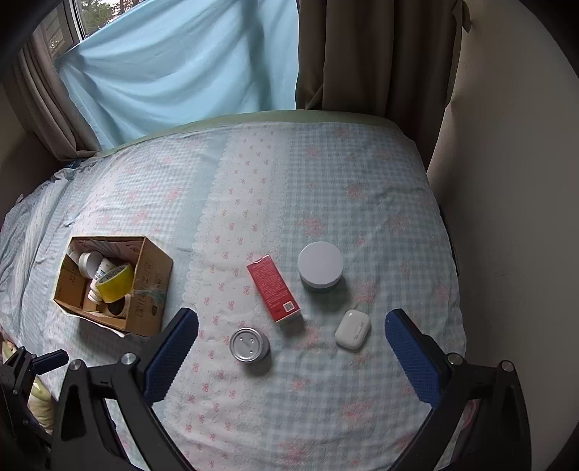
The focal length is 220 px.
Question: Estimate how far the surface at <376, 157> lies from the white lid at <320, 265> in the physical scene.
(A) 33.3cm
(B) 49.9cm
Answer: A

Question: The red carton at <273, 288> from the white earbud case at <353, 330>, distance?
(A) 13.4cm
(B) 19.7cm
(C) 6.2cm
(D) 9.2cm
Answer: A

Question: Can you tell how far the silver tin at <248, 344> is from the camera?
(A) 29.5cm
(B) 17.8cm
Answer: A

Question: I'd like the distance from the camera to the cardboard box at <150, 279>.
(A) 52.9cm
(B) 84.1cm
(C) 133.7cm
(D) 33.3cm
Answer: D

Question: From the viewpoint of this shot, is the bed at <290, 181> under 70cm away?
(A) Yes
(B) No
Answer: A

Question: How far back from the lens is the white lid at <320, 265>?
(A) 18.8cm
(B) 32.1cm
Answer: B

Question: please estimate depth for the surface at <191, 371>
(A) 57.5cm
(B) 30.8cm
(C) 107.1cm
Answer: B

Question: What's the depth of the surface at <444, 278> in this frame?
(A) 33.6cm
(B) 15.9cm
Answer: A

